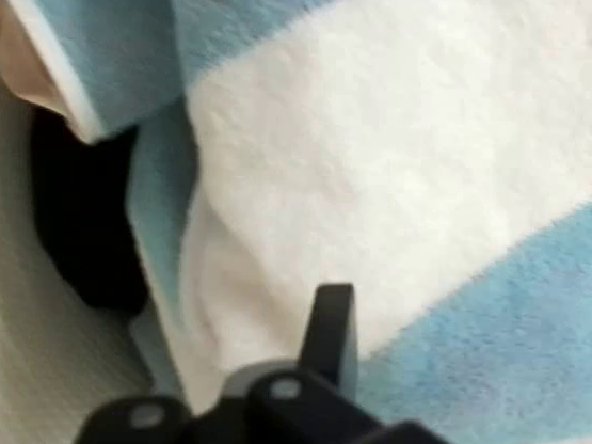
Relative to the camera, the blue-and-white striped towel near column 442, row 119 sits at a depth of 237 millimetres.
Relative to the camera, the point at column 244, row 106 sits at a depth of 237 millimetres.
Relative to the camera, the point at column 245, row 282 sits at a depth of 256 millimetres.
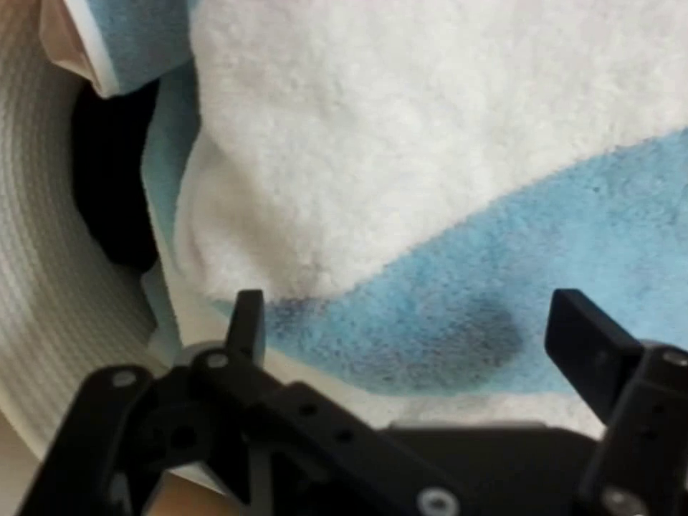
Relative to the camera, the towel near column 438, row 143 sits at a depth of 170 millimetres.
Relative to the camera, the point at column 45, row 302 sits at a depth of 311 millimetres.
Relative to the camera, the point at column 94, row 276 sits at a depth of 369 millimetres.
